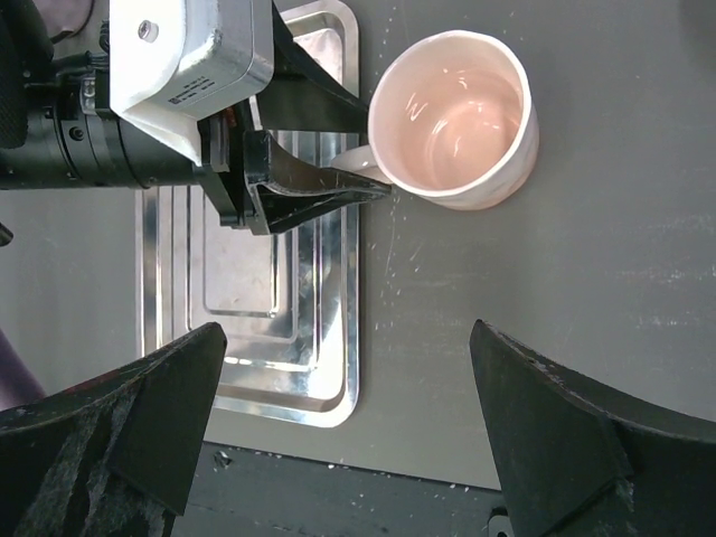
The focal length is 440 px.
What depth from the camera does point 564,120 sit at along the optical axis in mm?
284

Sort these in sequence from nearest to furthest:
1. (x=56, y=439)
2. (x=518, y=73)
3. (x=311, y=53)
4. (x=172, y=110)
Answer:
(x=56, y=439)
(x=172, y=110)
(x=518, y=73)
(x=311, y=53)

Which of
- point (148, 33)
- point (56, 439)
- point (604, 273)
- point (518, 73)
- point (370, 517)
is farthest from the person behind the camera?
point (370, 517)

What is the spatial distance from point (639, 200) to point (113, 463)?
11.69 inches

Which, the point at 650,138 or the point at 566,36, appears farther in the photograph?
the point at 566,36

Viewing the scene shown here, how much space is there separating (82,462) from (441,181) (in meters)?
0.270

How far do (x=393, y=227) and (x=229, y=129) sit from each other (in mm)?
173

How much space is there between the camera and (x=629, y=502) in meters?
0.066

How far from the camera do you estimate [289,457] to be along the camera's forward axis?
38.3 cm

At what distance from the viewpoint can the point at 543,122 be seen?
0.953ft

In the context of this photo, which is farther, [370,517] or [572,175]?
[370,517]

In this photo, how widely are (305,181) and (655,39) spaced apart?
232 mm

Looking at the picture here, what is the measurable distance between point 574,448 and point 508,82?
0.703 ft

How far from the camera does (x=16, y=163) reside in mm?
191

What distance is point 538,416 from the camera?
9.7 cm

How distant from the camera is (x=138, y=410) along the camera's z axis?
89 millimetres

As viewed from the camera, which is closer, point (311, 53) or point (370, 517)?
point (370, 517)

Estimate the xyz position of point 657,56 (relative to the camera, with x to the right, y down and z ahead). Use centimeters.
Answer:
(18.1, -13.0, 26.2)

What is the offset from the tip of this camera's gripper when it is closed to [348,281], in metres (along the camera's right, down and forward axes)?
(-0.004, -0.013, 0.201)

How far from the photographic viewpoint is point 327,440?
366mm

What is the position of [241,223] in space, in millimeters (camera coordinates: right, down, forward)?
(-66, -28, 248)

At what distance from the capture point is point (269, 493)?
39.0 centimetres

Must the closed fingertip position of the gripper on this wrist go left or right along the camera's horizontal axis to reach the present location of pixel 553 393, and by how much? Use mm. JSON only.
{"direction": "right", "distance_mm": 44}

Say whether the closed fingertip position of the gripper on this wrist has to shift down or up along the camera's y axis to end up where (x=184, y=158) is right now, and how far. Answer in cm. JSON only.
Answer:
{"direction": "up", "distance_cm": 7.2}

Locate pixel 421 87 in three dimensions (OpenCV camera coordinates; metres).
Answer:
(0.038, -0.110, 0.261)

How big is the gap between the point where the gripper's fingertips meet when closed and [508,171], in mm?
134

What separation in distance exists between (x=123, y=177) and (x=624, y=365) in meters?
0.302
